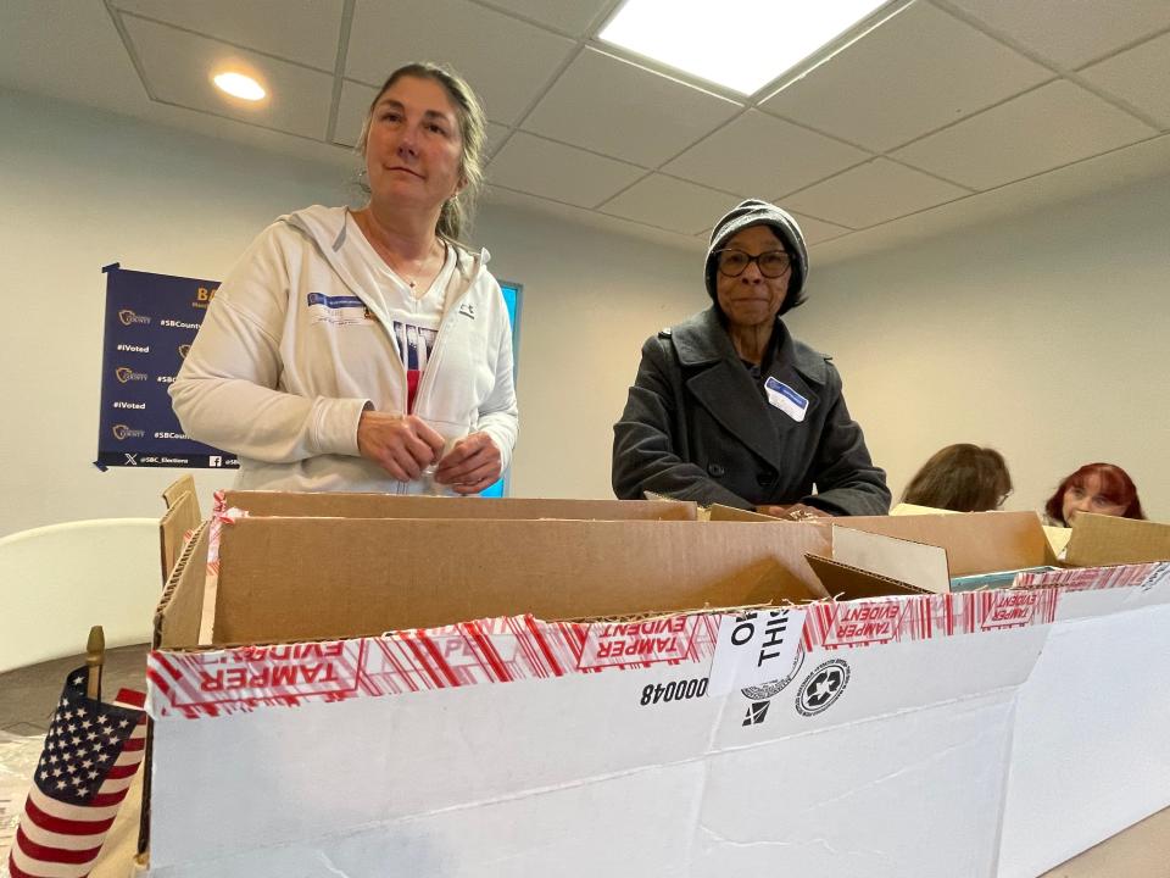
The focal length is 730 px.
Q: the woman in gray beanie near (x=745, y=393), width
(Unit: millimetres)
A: around 405 millimetres
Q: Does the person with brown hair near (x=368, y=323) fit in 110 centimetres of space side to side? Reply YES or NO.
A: YES
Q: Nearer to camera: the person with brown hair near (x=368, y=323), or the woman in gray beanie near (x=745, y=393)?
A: the person with brown hair
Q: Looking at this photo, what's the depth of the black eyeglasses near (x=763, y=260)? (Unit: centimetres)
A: around 135.3 centimetres
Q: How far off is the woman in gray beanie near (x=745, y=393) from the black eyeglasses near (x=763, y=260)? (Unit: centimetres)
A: around 24.9 centimetres
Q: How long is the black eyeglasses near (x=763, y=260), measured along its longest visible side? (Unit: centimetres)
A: around 13.4 centimetres
